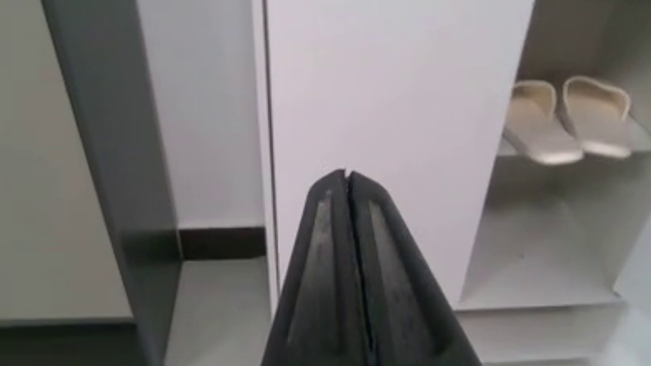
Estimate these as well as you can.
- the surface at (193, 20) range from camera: 79 cm
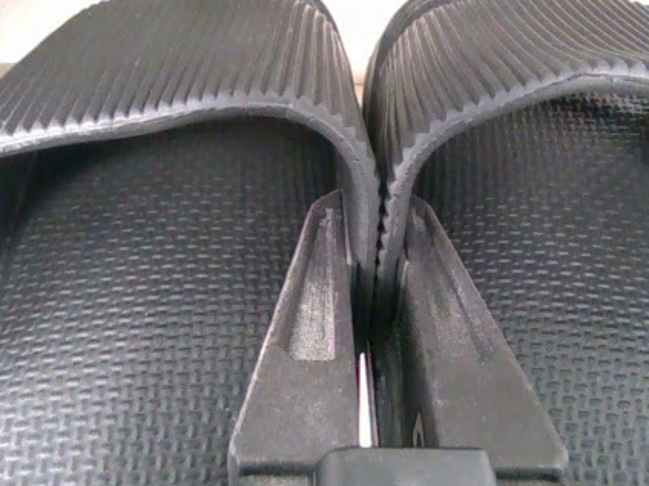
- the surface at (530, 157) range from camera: 15 cm
